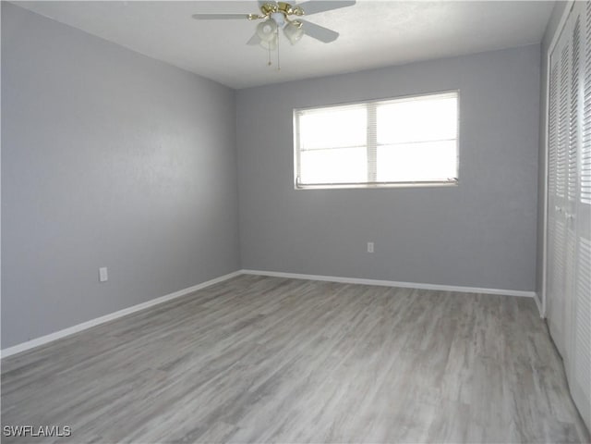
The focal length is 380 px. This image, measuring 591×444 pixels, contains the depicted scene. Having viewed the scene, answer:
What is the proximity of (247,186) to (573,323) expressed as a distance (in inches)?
159

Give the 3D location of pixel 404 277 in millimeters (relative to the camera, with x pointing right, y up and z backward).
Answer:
(1255, -646, -4445)

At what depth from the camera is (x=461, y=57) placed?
4.04 metres

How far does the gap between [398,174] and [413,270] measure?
1.12 meters

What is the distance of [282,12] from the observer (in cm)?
224

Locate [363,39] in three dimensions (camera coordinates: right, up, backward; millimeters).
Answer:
(625, 1681, -3541)

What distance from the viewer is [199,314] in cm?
357

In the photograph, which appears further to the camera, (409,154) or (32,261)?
(409,154)

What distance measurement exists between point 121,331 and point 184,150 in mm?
2089

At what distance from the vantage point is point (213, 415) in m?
1.92

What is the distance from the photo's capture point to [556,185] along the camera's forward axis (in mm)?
2752

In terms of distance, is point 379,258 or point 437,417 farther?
point 379,258

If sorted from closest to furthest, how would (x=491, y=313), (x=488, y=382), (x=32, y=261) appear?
(x=488, y=382) → (x=32, y=261) → (x=491, y=313)

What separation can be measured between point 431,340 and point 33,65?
360 cm

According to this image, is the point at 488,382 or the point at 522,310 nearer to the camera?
the point at 488,382

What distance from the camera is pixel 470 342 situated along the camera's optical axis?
2768 mm

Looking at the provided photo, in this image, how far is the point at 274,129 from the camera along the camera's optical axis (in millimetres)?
5066

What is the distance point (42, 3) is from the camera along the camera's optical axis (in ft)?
9.02

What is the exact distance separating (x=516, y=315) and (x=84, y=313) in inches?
146

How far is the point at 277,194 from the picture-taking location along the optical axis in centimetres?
511

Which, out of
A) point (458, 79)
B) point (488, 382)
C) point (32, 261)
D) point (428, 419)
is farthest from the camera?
point (458, 79)

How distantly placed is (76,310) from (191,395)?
5.46 ft

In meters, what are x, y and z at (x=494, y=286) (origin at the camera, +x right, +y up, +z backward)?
(2.09, -0.67, -4.04)
